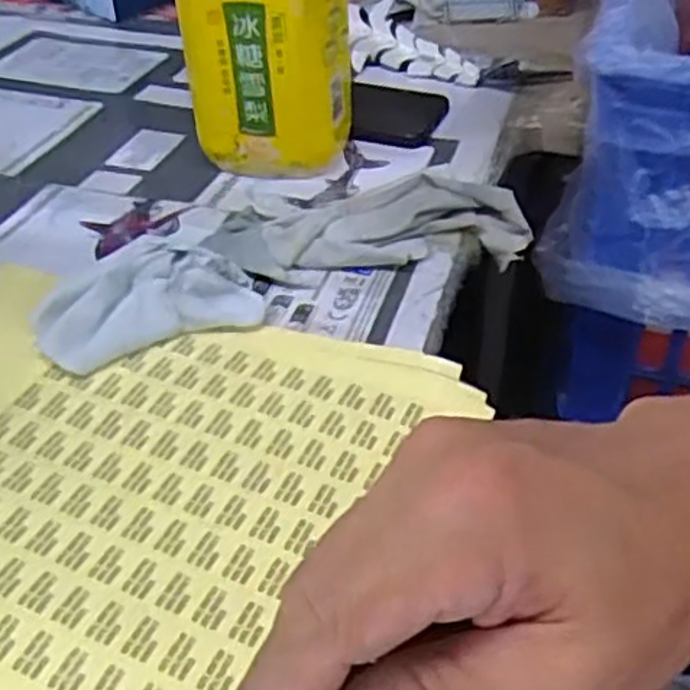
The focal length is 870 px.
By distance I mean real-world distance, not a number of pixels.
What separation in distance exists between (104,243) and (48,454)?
17.8 cm

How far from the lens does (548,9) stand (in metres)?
0.830

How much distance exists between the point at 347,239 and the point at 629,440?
27.0 centimetres

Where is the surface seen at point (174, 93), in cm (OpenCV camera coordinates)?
(-13.5, -19.8, 67.3)

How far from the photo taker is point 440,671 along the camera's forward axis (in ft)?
0.689

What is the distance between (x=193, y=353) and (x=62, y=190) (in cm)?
20.1

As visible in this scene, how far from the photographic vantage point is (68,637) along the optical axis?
0.309 m

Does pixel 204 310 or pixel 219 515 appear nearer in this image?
pixel 219 515

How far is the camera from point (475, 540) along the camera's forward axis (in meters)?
0.197

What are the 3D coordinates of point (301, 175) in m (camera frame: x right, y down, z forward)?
(-0.029, -0.111, 0.565)

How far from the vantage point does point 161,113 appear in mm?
654

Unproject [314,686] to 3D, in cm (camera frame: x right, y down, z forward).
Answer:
(-0.6, 7.2, 19.1)

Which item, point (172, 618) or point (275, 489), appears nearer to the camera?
point (172, 618)

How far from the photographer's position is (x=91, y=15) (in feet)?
2.639

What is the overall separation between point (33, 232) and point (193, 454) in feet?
0.740

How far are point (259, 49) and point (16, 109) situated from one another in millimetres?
247

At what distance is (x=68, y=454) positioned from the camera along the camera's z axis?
377 mm

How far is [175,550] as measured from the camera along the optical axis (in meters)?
0.337

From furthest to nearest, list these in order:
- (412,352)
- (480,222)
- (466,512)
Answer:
(480,222)
(412,352)
(466,512)

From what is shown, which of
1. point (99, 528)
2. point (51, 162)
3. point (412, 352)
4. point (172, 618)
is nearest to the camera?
point (172, 618)

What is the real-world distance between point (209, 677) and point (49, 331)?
19.4 cm

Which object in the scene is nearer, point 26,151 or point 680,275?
point 680,275

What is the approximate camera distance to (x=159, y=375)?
16.28 inches
